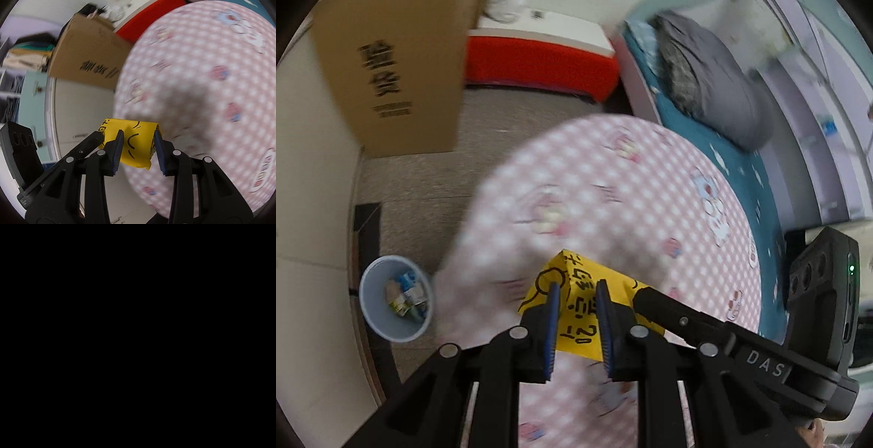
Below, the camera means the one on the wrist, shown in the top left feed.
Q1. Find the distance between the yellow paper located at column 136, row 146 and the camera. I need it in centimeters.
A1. 10.9 centimeters

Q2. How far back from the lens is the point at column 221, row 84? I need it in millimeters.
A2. 129 millimeters

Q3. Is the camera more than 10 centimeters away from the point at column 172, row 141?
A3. yes

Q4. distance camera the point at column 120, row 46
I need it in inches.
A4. 28.9 inches

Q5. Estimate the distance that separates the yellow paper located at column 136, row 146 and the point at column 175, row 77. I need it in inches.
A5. 5.3 inches

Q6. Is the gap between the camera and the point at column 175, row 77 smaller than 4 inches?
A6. no

